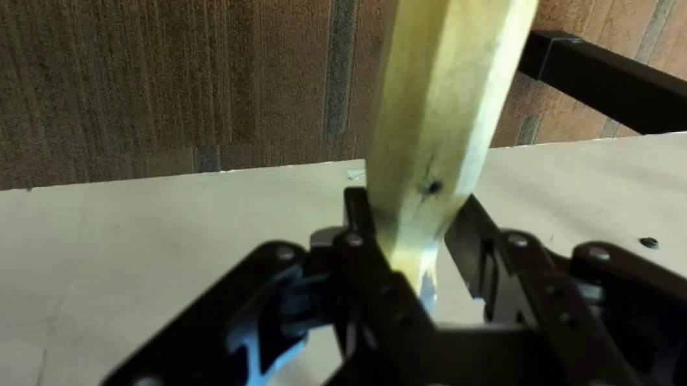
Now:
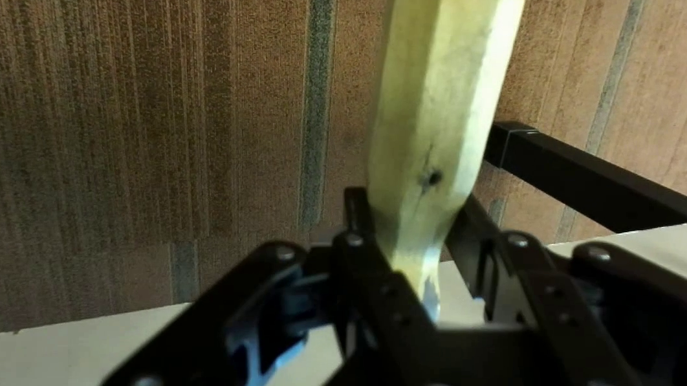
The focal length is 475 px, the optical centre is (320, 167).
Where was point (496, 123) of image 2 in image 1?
[538, 31]
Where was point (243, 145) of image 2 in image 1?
[266, 46]
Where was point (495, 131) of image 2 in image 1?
[536, 40]
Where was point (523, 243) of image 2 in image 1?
on the gripper
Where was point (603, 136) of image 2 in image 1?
[654, 51]
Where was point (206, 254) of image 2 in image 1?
[229, 161]
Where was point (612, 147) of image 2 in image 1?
[662, 64]
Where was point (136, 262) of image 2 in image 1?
[159, 166]
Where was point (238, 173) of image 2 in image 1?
[261, 76]
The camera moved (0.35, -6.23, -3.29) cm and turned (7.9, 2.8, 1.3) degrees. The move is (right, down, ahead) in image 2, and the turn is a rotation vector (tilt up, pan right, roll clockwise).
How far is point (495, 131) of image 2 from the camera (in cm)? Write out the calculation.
Match in image 1: (536, 40)
Lens distortion: small
With the camera's turn undone = (536, 40) rotated by (-7.9, -2.8, -1.3) degrees = (501, 106)
Disparity in y = 106 - 131 = -25 px
Pixels from centre = 106 - 167 = -61 px
Depth = (focal length * move down - pixels from centre * move ahead) / disparity = (475 * (-6.23) - (-61) * (-3.29)) / (-25) = (-2959.25 - 200.69) / (-25) = -3159.94 / (-25) = 126.4 cm
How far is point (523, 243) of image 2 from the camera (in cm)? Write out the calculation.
Match in image 1: it moves with the camera, so can't triangulate
Estimated depth ≈ 12.6 cm
